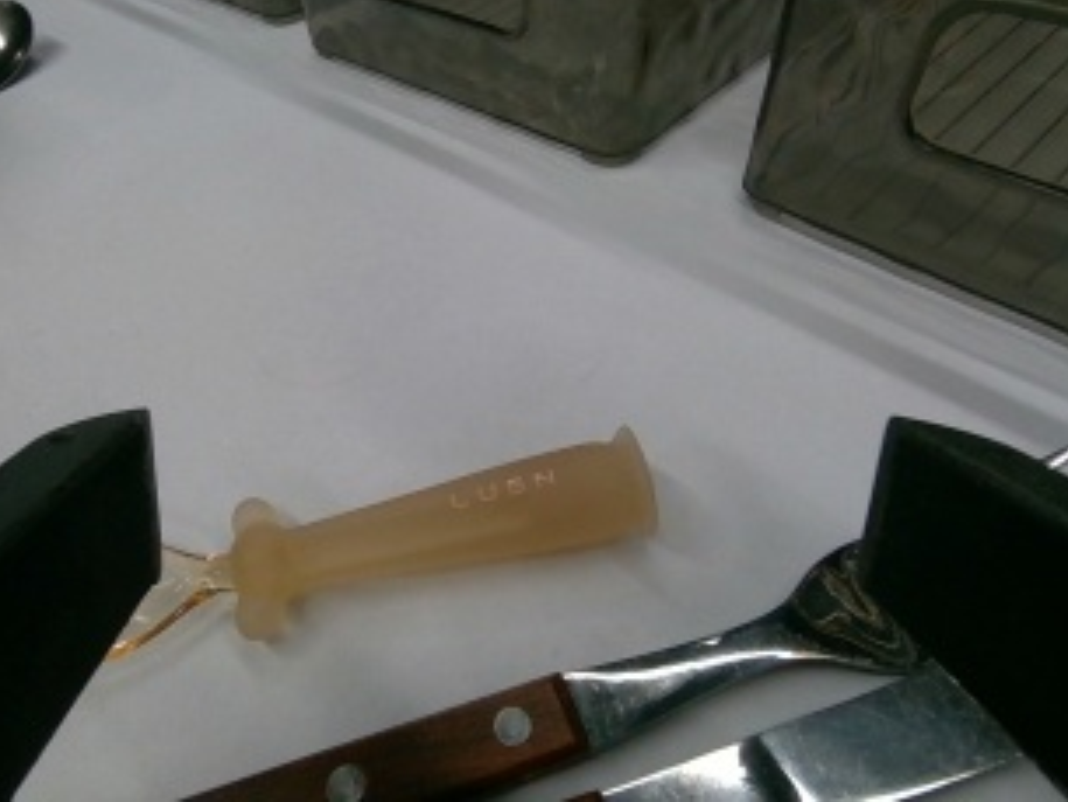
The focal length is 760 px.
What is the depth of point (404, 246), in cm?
21.2
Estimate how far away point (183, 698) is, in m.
0.135
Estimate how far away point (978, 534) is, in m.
0.071
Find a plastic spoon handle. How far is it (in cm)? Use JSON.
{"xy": [460, 506], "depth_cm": 13.8}
